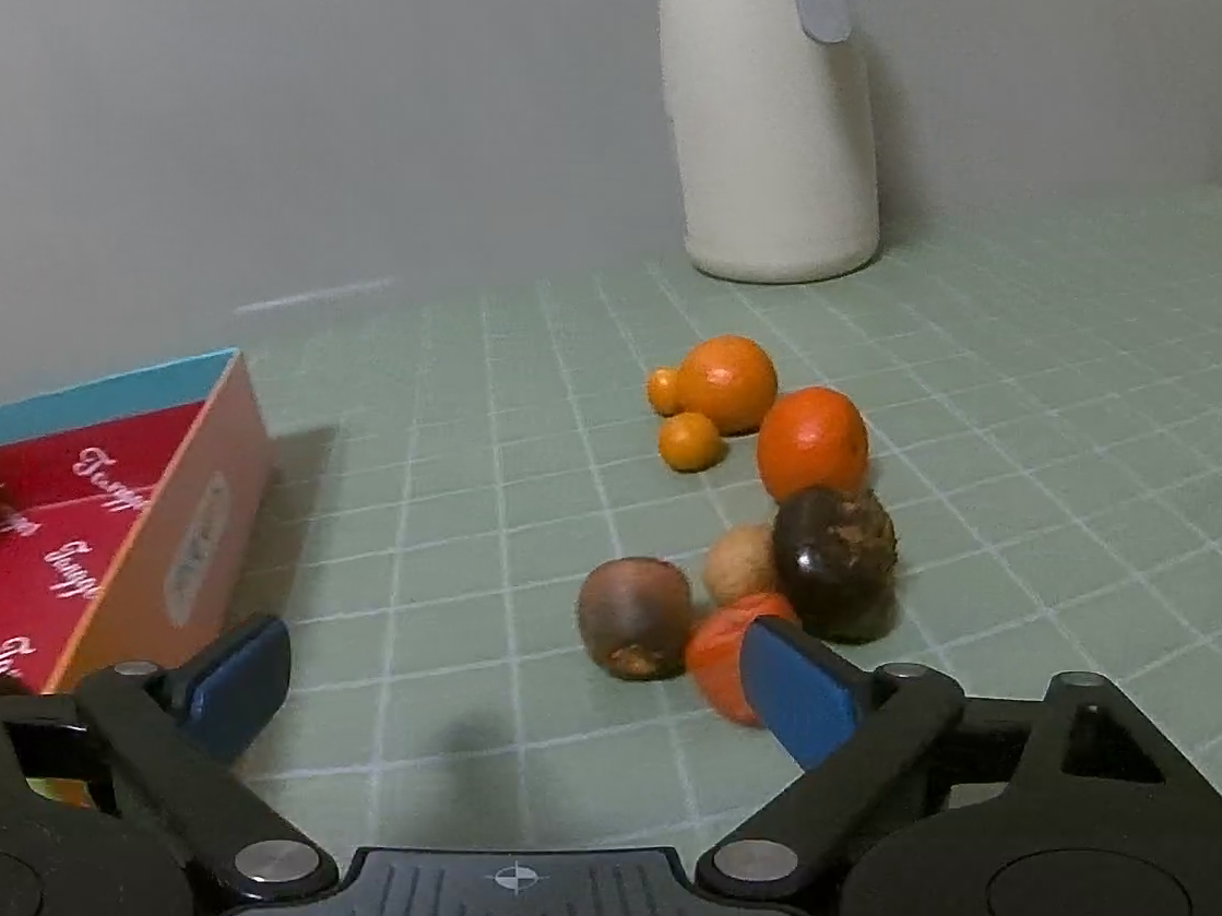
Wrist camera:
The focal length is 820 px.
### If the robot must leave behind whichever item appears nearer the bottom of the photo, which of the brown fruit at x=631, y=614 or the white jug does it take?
The white jug.

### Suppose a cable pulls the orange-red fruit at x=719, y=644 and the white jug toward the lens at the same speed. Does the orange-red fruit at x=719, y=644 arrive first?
Yes.

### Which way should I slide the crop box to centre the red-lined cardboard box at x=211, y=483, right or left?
Left.

